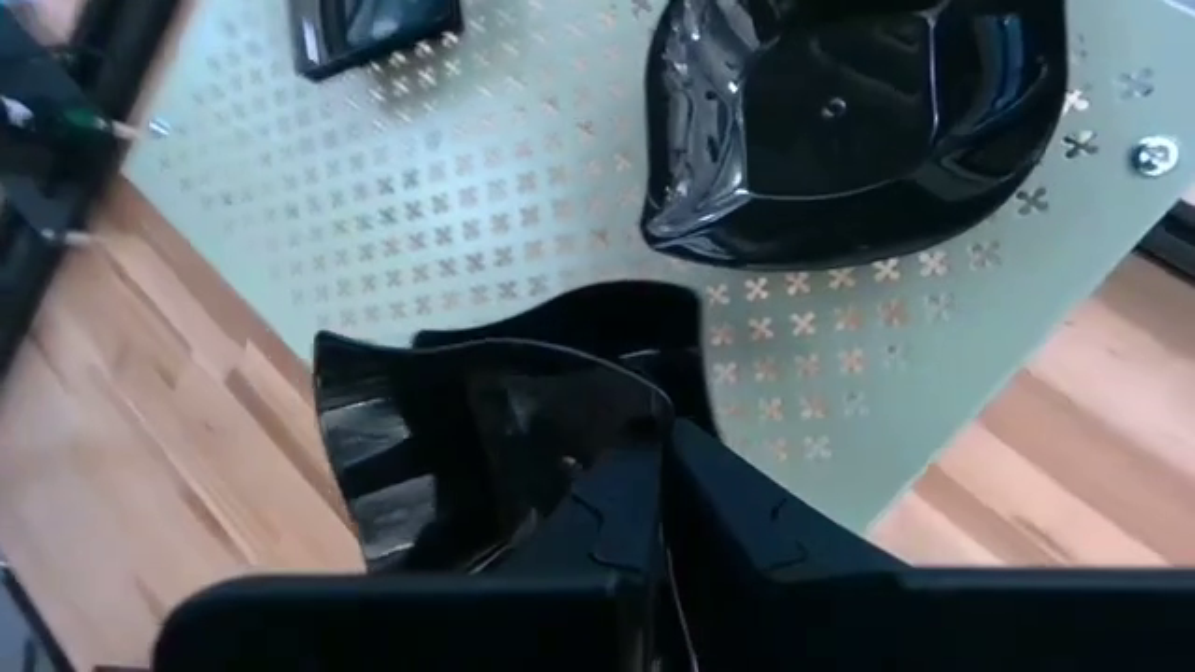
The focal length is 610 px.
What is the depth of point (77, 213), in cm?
50.5
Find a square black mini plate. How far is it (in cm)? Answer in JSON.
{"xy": [374, 28], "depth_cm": 20.4}
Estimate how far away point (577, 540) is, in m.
0.063
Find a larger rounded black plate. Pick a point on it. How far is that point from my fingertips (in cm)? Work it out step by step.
Where the fingertips would meet: pixel (668, 442), depth ≈ 10.9 cm
Larger rounded black plate: pixel (859, 112), depth ≈ 14.1 cm
Forward = object depth − fingertip depth = 14.1 − 10.9 = 3.2 cm
Right of the fingertips ≈ 4.8 cm
Down from the fingertips ≈ -7.1 cm
Distance = √(forward² + right² + down²) = √(3.2² + 4.8² + (-7.1)²) = 9.1 cm
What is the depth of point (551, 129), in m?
0.196
